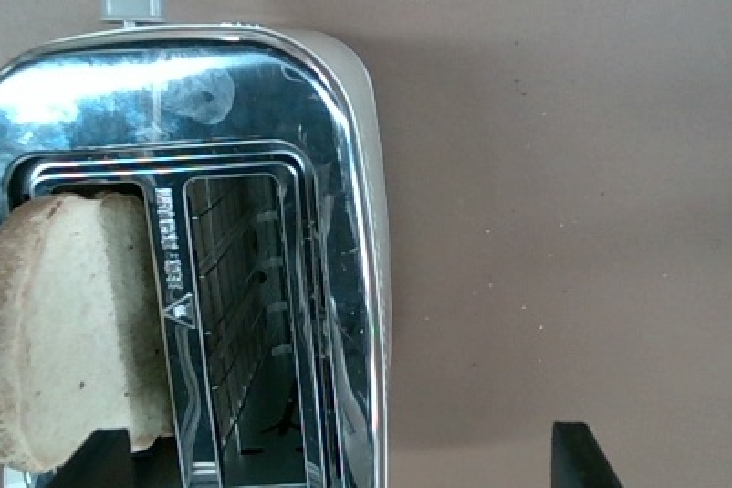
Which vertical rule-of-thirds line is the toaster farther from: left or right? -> right
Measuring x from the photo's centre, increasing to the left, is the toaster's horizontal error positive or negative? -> positive
